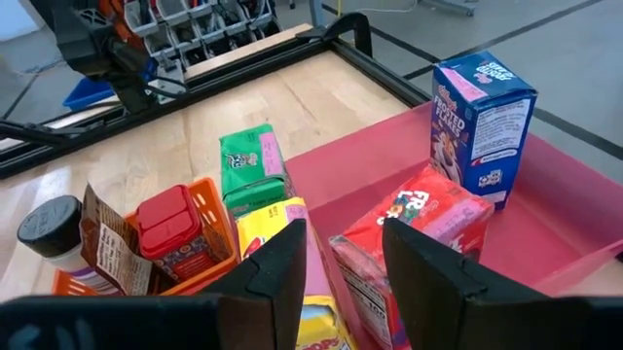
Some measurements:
does the tool need to go right to center on the red box at pixel (431, 203)
(yes/no)
yes
Does the end effector need a leftward or rightward shift to align with the blue box at pixel (483, 97)?
Pretty sure it's right.
Check whether the green box at pixel (256, 186) lies right of the TCP. (yes/no)
no
Are my fingertips within 35 centimetres of the red-lidded jar? (yes/no)
yes
